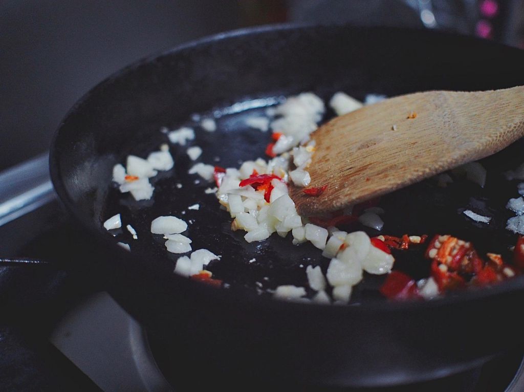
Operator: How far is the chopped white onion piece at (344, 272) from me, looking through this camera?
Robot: 11.6 inches
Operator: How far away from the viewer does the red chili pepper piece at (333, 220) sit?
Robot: 12.8 inches
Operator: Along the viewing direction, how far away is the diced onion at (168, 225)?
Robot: 12.9 inches
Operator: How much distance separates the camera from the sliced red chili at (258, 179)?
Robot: 13.4 inches
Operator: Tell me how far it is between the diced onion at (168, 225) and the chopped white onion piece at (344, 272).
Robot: 3.2 inches
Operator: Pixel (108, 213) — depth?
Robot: 13.6 inches
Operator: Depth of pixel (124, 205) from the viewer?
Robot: 13.7 inches
